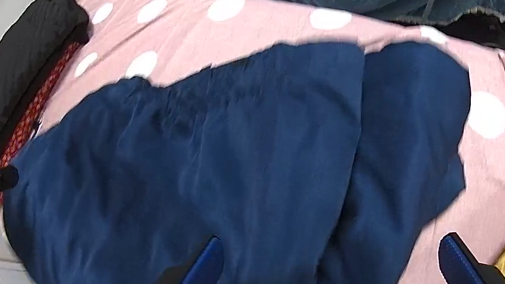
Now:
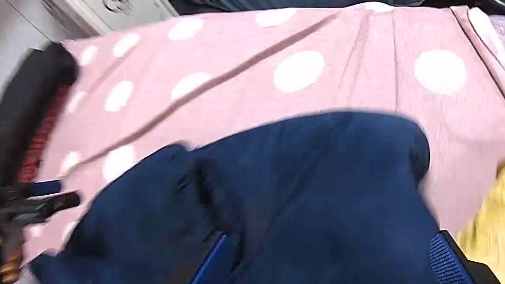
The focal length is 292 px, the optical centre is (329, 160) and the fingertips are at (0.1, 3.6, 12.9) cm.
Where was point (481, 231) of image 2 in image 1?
out of view
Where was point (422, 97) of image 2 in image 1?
[468, 136]
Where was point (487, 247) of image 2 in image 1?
out of view
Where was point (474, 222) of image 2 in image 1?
out of view
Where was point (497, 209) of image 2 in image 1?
out of view
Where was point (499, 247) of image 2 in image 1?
out of view
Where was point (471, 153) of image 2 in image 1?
[502, 193]
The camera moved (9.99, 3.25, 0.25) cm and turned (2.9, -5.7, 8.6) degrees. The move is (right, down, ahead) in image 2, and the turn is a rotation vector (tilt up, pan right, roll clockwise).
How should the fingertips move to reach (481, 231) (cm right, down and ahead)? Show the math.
Same point in image 1: out of view, so can't triangulate
Estimated depth ≈ 21.9 cm
Right of the camera ≈ 12.8 cm
Down from the camera ≈ 6.0 cm
Offset = (right, down, depth) − fingertips = (12.8, 6.0, 21.9) − (0.1, 3.6, 12.9) = (12.7, 2.4, 9.0) cm
Is that point where the fingertips would close? no
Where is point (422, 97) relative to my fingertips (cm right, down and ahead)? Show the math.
Same point in image 1: (468, 136)
Lens distortion: too large to triangulate
Estimated depth ≈ 32.8 cm
Right of the camera ≈ 11.0 cm
Down from the camera ≈ -7.4 cm
Offset = (right, down, depth) − fingertips = (11.0, -7.4, 32.8) − (0.1, 3.6, 12.9) = (10.9, -11.0, 19.9) cm
Is that point where the fingertips would close? no
